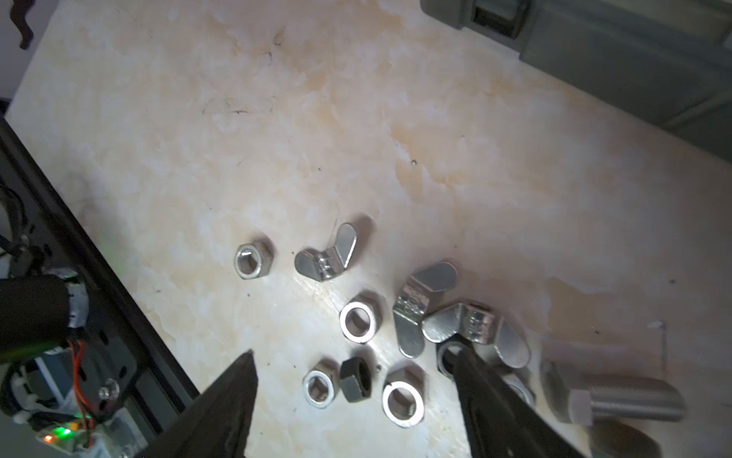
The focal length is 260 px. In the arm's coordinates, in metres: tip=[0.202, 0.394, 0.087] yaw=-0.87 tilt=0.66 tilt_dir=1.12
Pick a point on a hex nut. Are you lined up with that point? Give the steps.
Hex nut: pixel (354, 368)
Where the gripper would land if lowered vertically: (389, 316)
Offset right in the image ≈ -0.018 m
Offset up in the image ≈ -0.026 m
Image right, in the arm's axes = (cos(yaw), sin(yaw)) = (cos(-0.87), sin(-0.87)) = (0.645, -0.764)
Image up, in the arm's axes = (-sin(yaw), cos(yaw)) = (0.764, 0.645)
Move = offset right × image right + offset up × image up = -0.018 × (0.645, -0.764) + (-0.026) × (0.764, 0.645) = (-0.031, -0.003) m
New position = tip + move = (0.202, 0.394) + (-0.031, -0.003) = (0.171, 0.391) m
Length of the move = √((-0.031)² + (-0.003)²) = 0.031 m
Lined up (within 0.02 m)? 0.031 ≥ 0.02, so no
